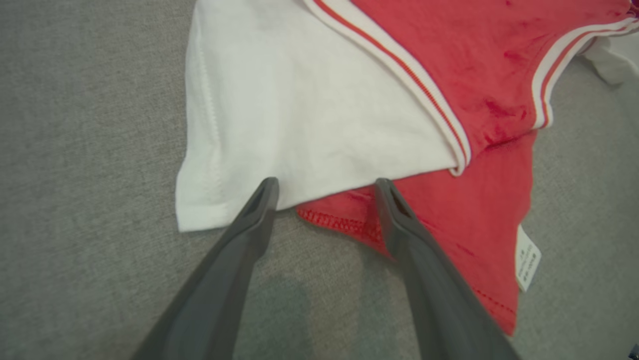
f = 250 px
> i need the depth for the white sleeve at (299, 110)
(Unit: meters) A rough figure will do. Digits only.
0.12
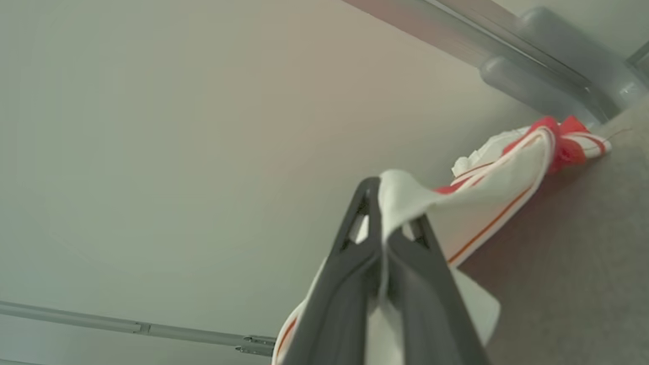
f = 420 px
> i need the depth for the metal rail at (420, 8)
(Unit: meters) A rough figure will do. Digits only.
0.38
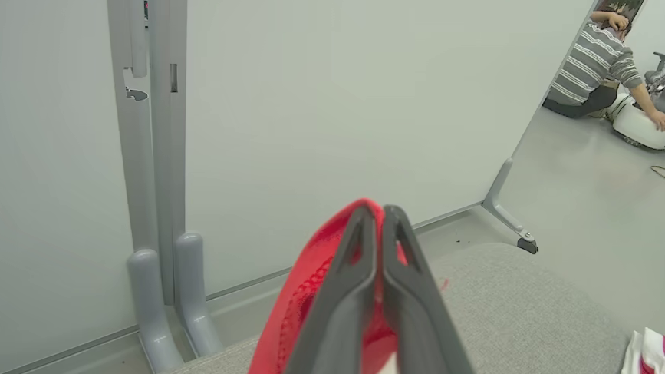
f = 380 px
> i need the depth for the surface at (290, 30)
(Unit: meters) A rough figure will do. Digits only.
0.45
